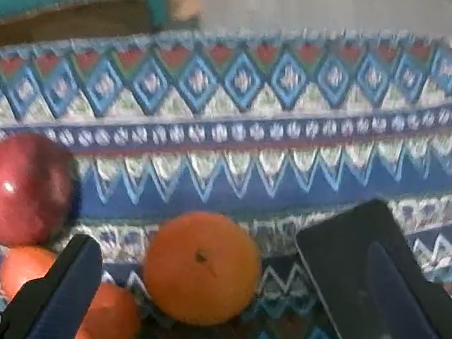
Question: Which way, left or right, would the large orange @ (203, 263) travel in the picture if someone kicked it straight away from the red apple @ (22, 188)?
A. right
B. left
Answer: A

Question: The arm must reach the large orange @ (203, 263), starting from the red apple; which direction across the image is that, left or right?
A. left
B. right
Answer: B

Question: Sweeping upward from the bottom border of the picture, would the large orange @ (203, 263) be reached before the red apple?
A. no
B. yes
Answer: B

